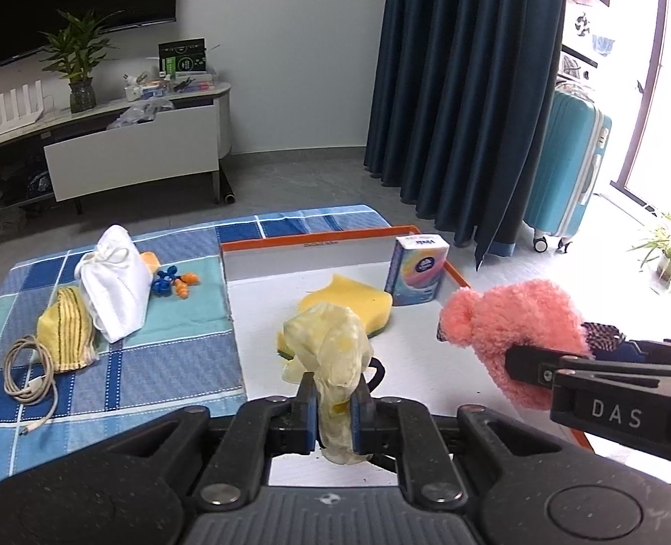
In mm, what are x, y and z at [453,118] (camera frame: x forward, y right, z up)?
(1195, 413, 544)

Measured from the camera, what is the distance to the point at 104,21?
99.1cm

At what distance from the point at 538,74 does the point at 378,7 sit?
3.296 feet

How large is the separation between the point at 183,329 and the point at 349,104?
164.9cm

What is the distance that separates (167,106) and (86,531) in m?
1.30

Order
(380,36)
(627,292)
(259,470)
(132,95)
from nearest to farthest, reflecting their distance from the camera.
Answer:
1. (259,470)
2. (132,95)
3. (627,292)
4. (380,36)

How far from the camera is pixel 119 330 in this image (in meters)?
0.32

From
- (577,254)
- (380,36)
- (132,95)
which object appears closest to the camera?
(132,95)

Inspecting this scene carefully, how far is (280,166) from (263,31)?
0.67 m

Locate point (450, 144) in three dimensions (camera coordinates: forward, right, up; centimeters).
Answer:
(124.7, 40.9, 46.0)

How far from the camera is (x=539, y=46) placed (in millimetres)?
769

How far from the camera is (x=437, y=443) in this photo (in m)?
0.07

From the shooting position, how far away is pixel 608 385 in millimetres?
88

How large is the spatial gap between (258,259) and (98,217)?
1.26m

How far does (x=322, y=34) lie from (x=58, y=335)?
1.65 m

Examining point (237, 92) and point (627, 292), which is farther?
point (237, 92)

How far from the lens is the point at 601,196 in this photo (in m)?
2.10

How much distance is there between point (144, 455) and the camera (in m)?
0.07

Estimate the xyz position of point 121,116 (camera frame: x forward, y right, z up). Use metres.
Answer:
(1.031, -0.712, 0.536)

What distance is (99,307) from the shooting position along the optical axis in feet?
1.00

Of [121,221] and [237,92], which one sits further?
[237,92]

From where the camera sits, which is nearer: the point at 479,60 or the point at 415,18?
the point at 479,60

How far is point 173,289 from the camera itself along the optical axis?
1.308ft
